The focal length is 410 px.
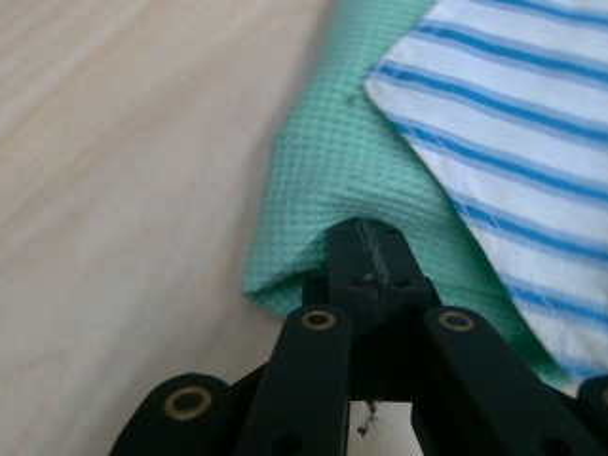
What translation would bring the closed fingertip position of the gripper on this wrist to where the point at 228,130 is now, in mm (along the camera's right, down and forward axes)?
(-37, -36, 10)

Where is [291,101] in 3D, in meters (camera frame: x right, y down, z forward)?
(-0.004, -0.039, 0.126)

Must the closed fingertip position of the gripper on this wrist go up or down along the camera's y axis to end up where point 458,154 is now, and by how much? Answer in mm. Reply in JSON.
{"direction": "up", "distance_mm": 25}

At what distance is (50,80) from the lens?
124mm

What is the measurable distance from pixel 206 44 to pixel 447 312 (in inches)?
4.24

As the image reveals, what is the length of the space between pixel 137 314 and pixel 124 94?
0.211 feet

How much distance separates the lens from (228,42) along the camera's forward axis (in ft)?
0.426

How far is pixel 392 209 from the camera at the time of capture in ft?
0.313

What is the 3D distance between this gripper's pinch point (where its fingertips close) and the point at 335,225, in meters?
0.020

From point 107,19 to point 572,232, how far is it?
0.146 metres

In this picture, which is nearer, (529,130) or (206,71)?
(529,130)

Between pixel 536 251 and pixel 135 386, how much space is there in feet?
0.341

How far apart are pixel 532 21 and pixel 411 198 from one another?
92mm

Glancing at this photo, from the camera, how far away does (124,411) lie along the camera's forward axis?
4.09 inches

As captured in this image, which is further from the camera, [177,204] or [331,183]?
[177,204]

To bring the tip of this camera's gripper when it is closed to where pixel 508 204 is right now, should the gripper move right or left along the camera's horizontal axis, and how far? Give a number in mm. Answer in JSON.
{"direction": "right", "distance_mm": 34}

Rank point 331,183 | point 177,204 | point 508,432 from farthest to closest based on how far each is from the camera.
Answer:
point 177,204 → point 331,183 → point 508,432

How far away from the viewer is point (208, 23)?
0.430 feet

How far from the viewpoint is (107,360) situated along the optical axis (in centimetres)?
10.6

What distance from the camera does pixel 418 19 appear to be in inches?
4.92

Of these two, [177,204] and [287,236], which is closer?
[287,236]

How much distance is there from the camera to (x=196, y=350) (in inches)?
4.25

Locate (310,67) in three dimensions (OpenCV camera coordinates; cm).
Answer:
(0.2, -5.1, 13.0)

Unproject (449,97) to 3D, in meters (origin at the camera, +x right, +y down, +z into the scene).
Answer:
(0.038, -0.034, 0.106)

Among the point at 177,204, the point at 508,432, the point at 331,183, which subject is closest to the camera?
the point at 508,432

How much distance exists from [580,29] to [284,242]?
0.130 meters

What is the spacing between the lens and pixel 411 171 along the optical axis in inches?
3.73
